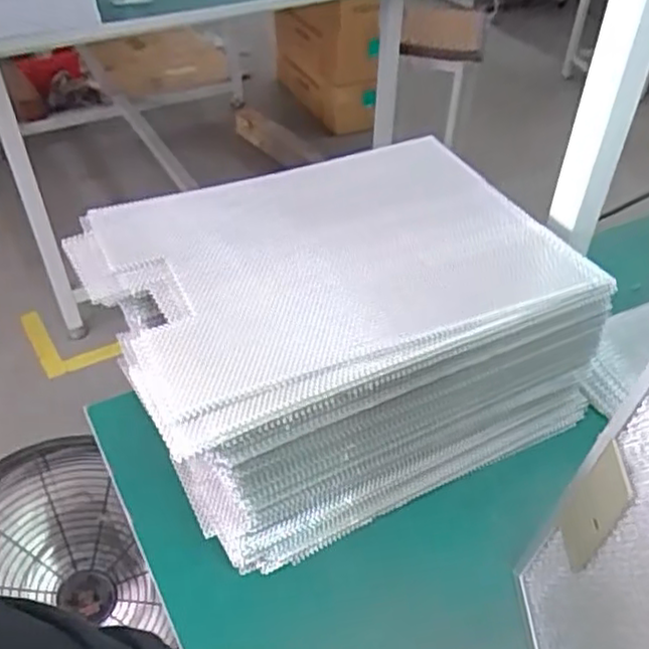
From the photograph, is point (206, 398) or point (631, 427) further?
point (206, 398)

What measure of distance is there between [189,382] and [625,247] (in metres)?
0.552

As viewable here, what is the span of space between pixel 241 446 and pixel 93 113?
2304 mm

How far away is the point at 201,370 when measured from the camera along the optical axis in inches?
17.71

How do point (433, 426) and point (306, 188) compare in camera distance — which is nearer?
point (433, 426)

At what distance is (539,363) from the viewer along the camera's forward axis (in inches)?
21.50

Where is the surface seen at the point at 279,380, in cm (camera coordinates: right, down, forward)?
(-2.9, 3.7, 44.2)

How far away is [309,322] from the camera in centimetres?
48.9

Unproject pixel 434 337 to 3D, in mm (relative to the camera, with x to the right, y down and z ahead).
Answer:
(76, 10, 481)

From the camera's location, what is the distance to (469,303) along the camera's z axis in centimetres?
50.6

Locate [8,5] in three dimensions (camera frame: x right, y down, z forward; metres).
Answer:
(-0.467, -0.465, 1.100)

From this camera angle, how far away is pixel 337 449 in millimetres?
477

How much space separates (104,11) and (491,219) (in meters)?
1.139

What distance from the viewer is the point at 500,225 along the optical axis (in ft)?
1.898

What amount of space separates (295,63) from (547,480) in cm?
241.6

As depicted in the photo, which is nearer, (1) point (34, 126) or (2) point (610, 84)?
(2) point (610, 84)

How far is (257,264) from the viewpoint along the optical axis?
54.6 centimetres

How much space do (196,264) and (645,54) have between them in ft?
1.199

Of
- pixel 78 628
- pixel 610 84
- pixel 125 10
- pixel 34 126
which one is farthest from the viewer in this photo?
pixel 34 126

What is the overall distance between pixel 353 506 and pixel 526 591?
14.2cm

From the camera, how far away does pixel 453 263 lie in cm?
54.4

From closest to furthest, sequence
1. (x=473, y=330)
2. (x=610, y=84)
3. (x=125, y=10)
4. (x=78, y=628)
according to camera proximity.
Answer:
(x=78, y=628)
(x=473, y=330)
(x=610, y=84)
(x=125, y=10)

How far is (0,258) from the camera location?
2.001m
